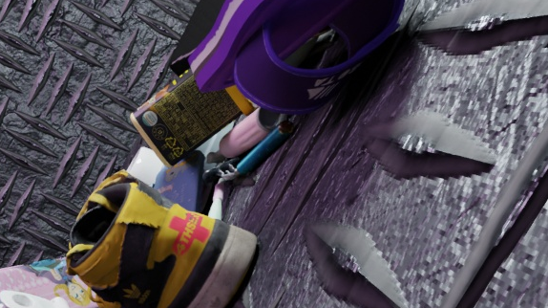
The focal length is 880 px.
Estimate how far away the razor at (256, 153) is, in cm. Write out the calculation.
Edges: (207, 182), (294, 128)
True size across the line of sight ≈ 9.0 cm
Size in pixels = √((294 - 207)² + (182 - 128)²) = 102 px
Distance = focal length · true size / size in pixels = 880 · 9.0 / 102 = 77.6 cm
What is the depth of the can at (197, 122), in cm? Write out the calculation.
Edges: (146, 144), (233, 86)
True size across the line of sight ≈ 10.6 cm
Size in pixels = √((233 - 146)² + (144 - 86)²) = 105 px
Distance = focal length · true size / size in pixels = 880 · 10.6 / 105 = 88.8 cm
